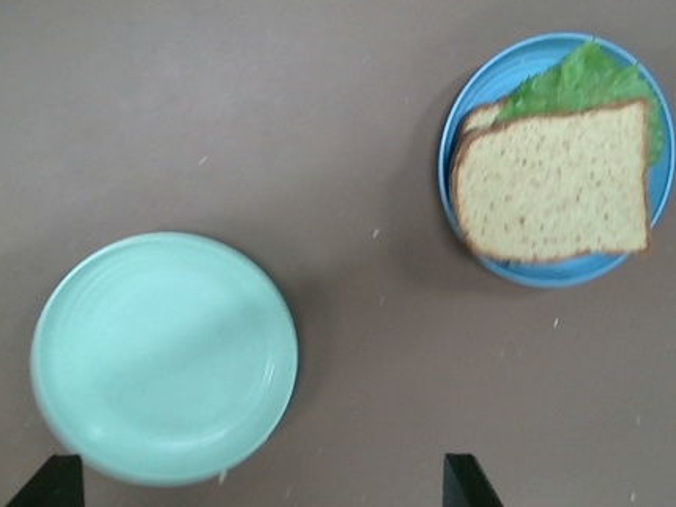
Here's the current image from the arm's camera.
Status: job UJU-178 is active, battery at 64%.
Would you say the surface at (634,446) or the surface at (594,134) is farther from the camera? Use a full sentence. Of the surface at (634,446) and the surface at (594,134), the one with the larger depth is the surface at (634,446).
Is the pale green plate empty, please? Yes, it's empty.
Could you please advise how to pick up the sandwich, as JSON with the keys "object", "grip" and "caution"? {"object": "sandwich", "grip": "hold it gently by opposite sides, keeping the layers together", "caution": "avoid squeezing hard, as the bread is soft and the filling may slip out"}
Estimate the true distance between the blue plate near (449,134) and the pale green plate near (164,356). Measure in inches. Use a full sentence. The pale green plate near (164,356) lies at a distance from the blue plate near (449,134) of about 11.3 inches.
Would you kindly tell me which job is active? The active job is UJU-178.
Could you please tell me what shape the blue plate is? It's round.
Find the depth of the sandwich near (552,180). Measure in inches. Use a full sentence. The camera sees the sandwich near (552,180) at a depth of 18.0 inches.
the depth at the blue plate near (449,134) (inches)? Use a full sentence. The blue plate near (449,134) is at a depth of 19.3 inches.
